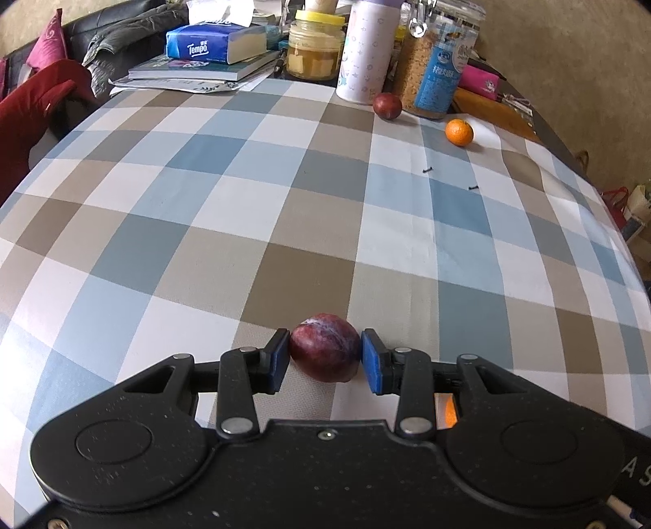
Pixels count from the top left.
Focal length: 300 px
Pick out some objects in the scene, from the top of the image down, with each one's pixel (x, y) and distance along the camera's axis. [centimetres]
- clear jar with blue label: [441, 37], 27.7 cm
- glass jar with yellow lid: [316, 39], 35.0 cm
- book: [228, 43], 34.9 cm
- white patterned tumbler: [368, 47], 30.7 cm
- book: [162, 66], 37.5 cm
- pink pouch: [476, 80], 47.7 cm
- small orange fruit: [459, 132], 33.2 cm

